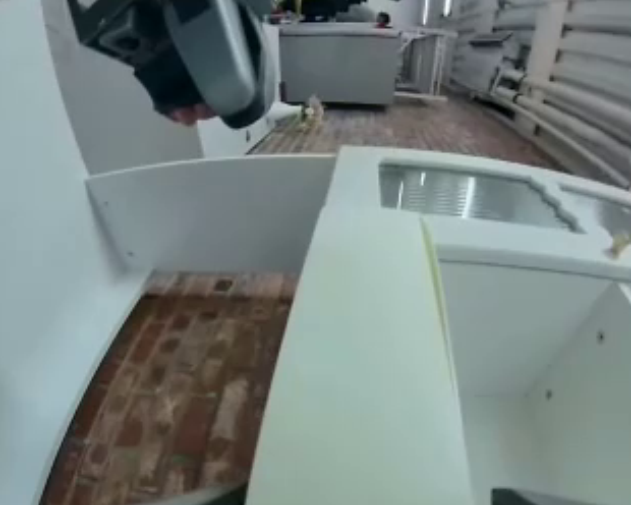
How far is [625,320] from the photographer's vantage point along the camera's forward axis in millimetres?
219

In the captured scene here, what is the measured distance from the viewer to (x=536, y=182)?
1.383ft

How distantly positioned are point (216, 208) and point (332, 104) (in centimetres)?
236.1

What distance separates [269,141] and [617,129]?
1.909 metres

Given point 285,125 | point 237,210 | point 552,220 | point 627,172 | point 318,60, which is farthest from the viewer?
point 318,60

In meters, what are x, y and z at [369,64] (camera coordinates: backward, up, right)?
(-2.331, 1.494, 0.371)

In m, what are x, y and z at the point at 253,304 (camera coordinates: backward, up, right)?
(-0.719, -0.118, -0.147)

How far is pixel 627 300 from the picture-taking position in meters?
0.222

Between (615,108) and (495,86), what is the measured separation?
1.888m

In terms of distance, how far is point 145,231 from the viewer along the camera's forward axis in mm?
666

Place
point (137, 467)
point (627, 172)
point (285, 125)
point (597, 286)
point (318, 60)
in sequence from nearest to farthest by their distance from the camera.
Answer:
1. point (597, 286)
2. point (137, 467)
3. point (627, 172)
4. point (285, 125)
5. point (318, 60)

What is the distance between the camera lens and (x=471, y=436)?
0.340m

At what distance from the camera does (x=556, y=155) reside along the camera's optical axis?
175.1 cm

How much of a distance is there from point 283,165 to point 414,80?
382.4cm

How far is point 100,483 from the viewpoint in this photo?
0.390 metres

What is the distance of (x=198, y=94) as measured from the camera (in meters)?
0.209

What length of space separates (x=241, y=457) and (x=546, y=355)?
48.6cm

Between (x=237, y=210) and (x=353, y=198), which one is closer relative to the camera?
(x=353, y=198)

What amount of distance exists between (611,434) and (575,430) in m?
0.065

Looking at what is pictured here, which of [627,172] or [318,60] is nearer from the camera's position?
[627,172]

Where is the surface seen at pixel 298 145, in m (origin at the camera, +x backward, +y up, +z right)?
(-1.729, 0.586, -0.101)

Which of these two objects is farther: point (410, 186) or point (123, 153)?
point (123, 153)

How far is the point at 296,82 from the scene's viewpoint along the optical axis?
2.483 meters
